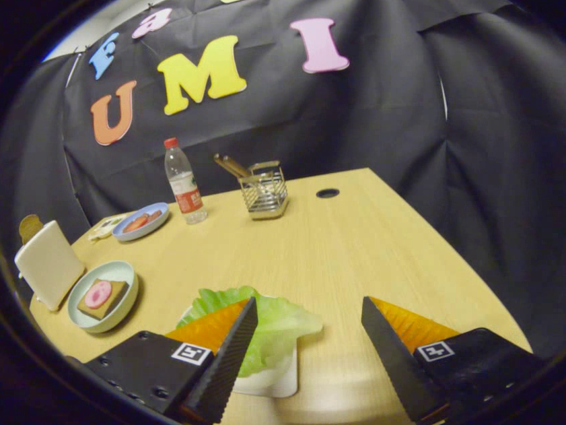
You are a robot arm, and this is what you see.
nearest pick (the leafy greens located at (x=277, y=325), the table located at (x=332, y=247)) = The leafy greens.
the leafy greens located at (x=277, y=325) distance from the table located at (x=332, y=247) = 176 mm.
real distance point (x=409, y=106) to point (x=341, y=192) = 522 mm.
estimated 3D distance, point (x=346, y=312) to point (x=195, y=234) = 383 mm.
